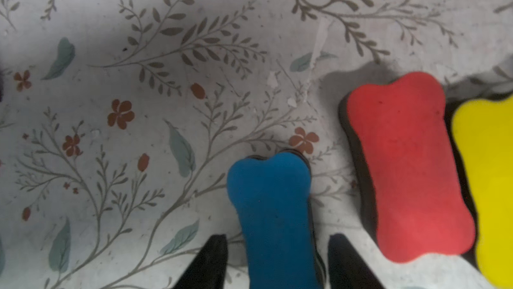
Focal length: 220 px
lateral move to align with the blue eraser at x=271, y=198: 0.001 meters left
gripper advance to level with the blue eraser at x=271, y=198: 0.006 meters
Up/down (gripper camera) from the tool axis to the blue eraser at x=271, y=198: Up
